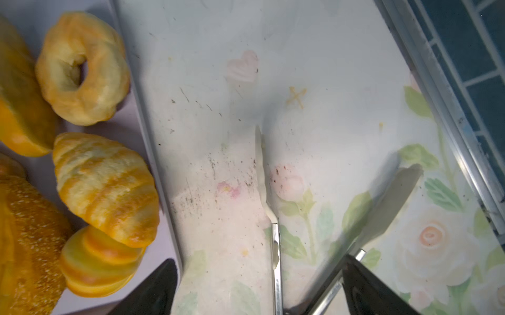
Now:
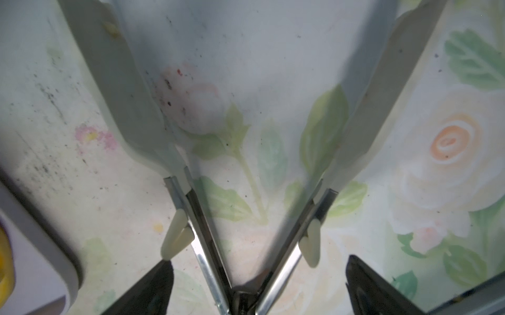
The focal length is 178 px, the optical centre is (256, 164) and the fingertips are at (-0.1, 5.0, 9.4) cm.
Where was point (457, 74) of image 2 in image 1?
[432, 199]
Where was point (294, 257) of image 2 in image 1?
[332, 294]
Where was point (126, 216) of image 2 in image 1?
[227, 240]
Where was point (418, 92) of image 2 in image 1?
[411, 203]
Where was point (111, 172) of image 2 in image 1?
[229, 210]
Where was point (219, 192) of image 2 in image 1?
[289, 237]
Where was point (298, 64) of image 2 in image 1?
[347, 177]
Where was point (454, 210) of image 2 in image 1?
[437, 282]
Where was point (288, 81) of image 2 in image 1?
[341, 183]
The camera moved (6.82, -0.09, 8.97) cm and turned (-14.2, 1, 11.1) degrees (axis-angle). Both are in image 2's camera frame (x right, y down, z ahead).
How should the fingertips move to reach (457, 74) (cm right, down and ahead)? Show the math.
In image 1: (432, 199)
Lens distortion: small, but non-square pixels can throw off triangulation
Depth ≈ 10.4 cm
Right of the camera ≈ 11.7 cm
Down from the camera ≈ -5.0 cm
From the fingertips = (right, down, depth) - fingertips = (11.7, -5.0, 10.4) - (-0.1, 5.0, 9.4) = (11.8, -10.0, 1.0) cm
Is that point where the fingertips would close? no
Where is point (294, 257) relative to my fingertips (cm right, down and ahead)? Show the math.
In image 1: (332, 294)
Lens distortion: small
Corrected for the turn = (332, 294) rotated by (14.2, -1, -11.1) degrees = (336, 222)
Shift in x = 336 - 294 = 42 px
Pixels from centre = 336 - 256 = 80 px
Depth = (focal length * move right - pixels from centre * move ahead) / shift = (178 * 6.82 - 80 * 8.97) / 42 = (1213.96 - 717.6) / 42 = 496.36 / 42 = 11.8 cm
Right of the camera ≈ 2.5 cm
Down from the camera ≈ 5.7 cm
From the fingertips = (right, down, depth) - fingertips = (2.5, 5.7, 11.8) - (-0.1, 5.0, 9.4) = (2.6, 0.7, 2.4) cm
Is that point where the fingertips would close? no
